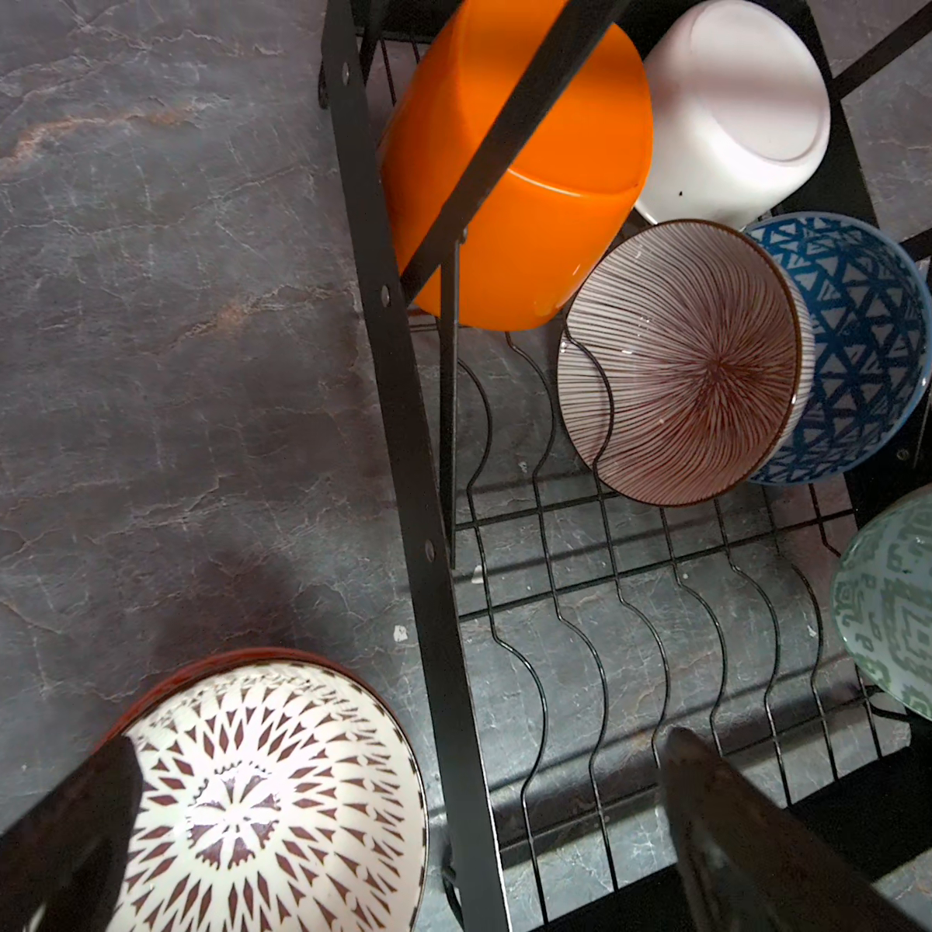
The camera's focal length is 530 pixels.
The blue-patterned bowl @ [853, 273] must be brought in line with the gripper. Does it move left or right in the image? left
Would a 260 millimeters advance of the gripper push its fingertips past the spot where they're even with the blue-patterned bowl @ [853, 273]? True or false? True
